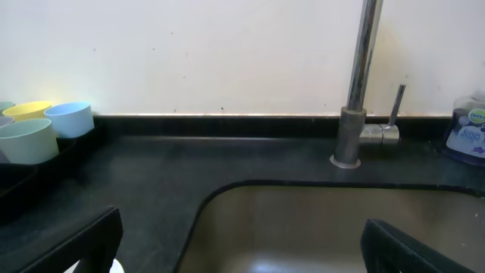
What's the distance from my viewpoint to the soap bottle seen at <469, 130>?
roughly 0.344 m
Sideways, where's the faucet seen at <360, 90> compared to the fingertips?
right by 0.142 m
sideways move needed to align with the soap bottle seen at <469, 130>?
right by 0.303 m
Looking down the gripper's axis, how far ahead of the tips is the faucet seen at <360, 90>?
roughly 0.257 m
